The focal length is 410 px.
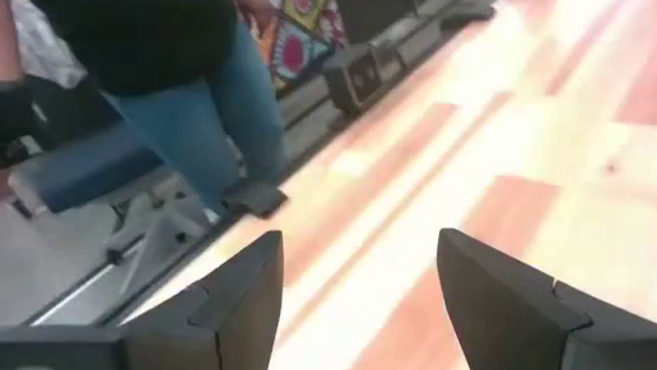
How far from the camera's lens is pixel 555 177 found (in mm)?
249

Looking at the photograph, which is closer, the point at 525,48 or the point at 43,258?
the point at 525,48

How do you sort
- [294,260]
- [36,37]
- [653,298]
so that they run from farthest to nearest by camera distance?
[36,37]
[294,260]
[653,298]

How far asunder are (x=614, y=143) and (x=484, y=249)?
227 mm

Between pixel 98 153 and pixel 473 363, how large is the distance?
4.390 feet

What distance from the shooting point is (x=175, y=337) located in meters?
0.045

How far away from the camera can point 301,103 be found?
7.146ft

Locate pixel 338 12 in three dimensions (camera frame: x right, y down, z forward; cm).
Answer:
(5.2, -94.7, 222.6)

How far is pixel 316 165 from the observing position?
326 millimetres

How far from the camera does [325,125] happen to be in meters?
0.371

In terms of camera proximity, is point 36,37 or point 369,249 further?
point 36,37

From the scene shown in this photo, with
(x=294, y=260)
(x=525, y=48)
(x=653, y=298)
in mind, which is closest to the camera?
(x=653, y=298)

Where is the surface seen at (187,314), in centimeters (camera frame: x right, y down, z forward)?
(-2.1, 1.9, 6.2)

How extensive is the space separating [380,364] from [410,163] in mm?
152

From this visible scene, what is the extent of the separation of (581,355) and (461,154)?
0.805 ft

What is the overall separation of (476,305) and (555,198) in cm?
18.0

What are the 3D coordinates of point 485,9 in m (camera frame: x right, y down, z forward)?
(0.193, -0.216, 0.501)

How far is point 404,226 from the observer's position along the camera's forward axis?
248 mm

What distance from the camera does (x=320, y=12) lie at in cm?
214.3

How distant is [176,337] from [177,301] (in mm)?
22

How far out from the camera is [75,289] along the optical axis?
1.468m

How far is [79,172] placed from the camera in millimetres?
1174

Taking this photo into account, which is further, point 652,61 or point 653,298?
point 652,61
